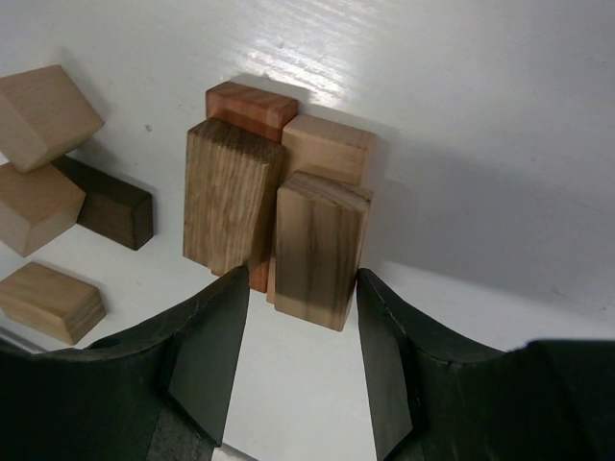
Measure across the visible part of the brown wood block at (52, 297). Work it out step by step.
Actual span ≈ 4.1 cm
Edges: (38, 331), (62, 274)
Span in the image = sqrt((62 - 38)^2 + (331 - 274)^2) = 62 px
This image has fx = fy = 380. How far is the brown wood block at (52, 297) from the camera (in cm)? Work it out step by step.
Depth = focal length * actual span / span in the image = 380 * 4.1 / 62 = 25.1 cm
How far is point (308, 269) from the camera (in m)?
0.14
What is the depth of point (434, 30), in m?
0.11
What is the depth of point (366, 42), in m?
0.12
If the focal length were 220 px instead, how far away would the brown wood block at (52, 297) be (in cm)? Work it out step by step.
Depth = focal length * actual span / span in the image = 220 * 4.1 / 62 = 14.5 cm
